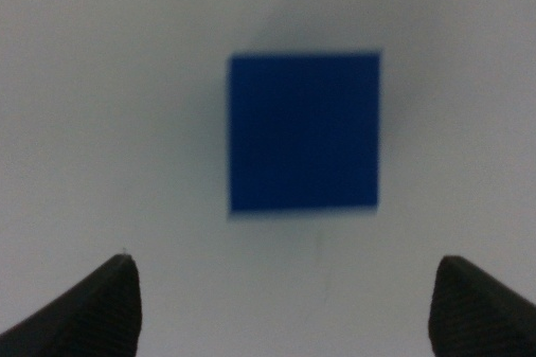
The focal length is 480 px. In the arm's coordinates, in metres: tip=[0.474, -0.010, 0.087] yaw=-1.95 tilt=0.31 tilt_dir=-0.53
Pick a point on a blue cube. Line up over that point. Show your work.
Blue cube: at (306, 135)
Spot straight below the gripper: (264, 227)
Gap right in the picture ≈ 0.010 m
Gap up in the picture ≈ 0.040 m
Picture right, in the arm's axes = (cos(yaw), sin(yaw)) = (cos(-1.95), sin(-1.95)) = (-0.370, -0.929)
Picture up, in the arm's axes = (-sin(yaw), cos(yaw)) = (0.929, -0.370)
Move = gap right · picture right + gap up · picture up = 0.010 · (-0.370, -0.929) + 0.040 · (0.929, -0.370) = (0.033, -0.024) m
New position = tip + move = (0.474, -0.010) + (0.033, -0.024) = (0.507, -0.034) m
Length of the move = √(0.033² + (-0.024)²) = 0.041 m
Lined up before the move (within 0.02 m)? 0.041 ≥ 0.02, so no
